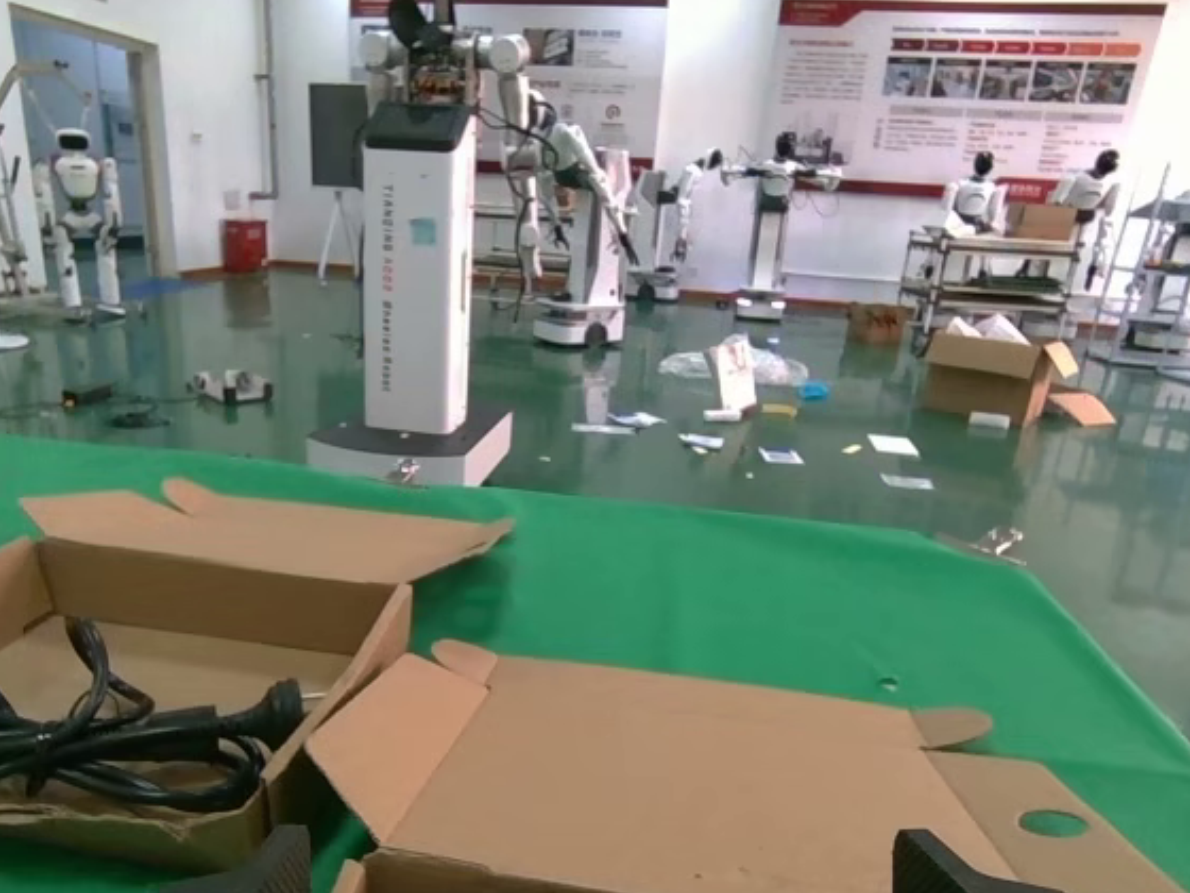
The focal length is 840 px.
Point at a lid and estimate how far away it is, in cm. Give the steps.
Pixel: (324, 541)
Edges: (22, 500), (475, 556)
Span in pixels = √((475 − 22)² + (556 − 500)²) = 456 px
Actual span ≈ 31.4 cm
Distance = focal length × actual span / span in pixels = 840 × 31.4 / 456 = 57.8 cm
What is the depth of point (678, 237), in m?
6.712
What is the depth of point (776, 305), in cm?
668.7
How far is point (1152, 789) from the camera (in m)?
0.430
